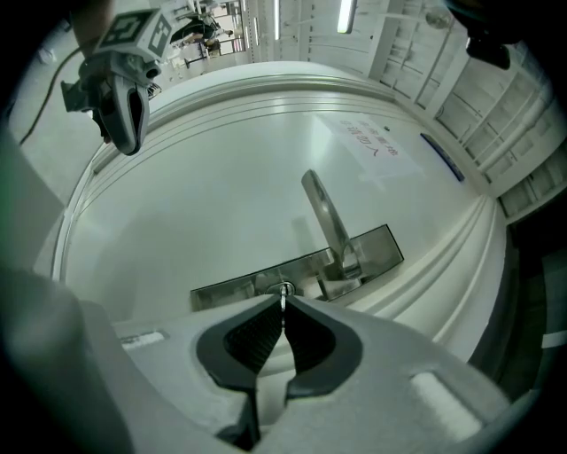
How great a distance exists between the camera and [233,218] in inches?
8.23

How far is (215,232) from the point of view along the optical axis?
199mm

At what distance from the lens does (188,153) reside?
28.7 centimetres

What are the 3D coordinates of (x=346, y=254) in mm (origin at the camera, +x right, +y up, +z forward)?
(62, -28, 124)

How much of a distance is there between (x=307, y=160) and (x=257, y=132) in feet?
0.564

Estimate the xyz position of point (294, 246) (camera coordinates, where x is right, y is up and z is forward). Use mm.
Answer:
(15, -30, 190)

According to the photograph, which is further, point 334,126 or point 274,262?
point 334,126

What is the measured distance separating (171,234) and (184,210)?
0.050m

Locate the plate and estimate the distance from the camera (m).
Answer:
(376, 248), 0.182 m

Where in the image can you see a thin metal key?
[283, 299]

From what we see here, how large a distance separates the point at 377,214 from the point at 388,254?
7.4cm

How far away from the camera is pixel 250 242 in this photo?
193 mm

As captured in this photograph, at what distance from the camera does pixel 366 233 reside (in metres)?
0.195

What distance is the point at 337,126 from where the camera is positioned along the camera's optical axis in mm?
330

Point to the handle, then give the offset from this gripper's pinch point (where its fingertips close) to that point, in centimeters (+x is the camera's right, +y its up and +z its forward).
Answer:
(326, 213), offset (5.3, 6.7, 3.5)

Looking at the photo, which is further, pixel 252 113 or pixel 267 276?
pixel 252 113

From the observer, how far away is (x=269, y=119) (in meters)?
0.342

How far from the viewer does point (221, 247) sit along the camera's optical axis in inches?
7.44

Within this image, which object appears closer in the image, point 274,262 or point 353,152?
point 274,262

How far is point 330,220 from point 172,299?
25.2 cm
